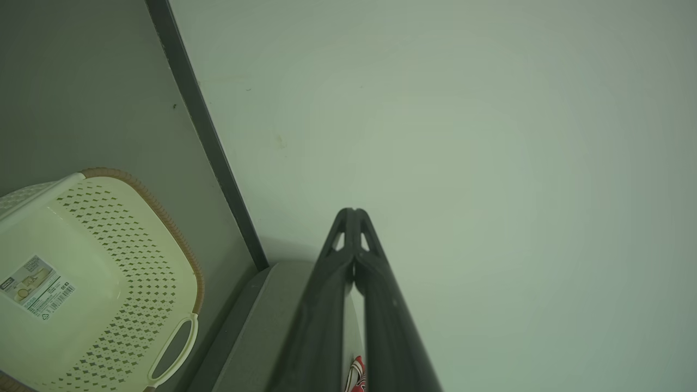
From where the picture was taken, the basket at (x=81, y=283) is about 38.6 cm away.
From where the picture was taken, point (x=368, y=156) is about 63.2 cm away.
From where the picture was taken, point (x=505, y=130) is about 54.3 cm away.
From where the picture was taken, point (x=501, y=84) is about 50.0 cm away.
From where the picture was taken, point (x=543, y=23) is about 43.6 cm away.
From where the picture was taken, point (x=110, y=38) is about 43.5 cm away.
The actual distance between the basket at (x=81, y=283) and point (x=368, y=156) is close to 58.6 cm.
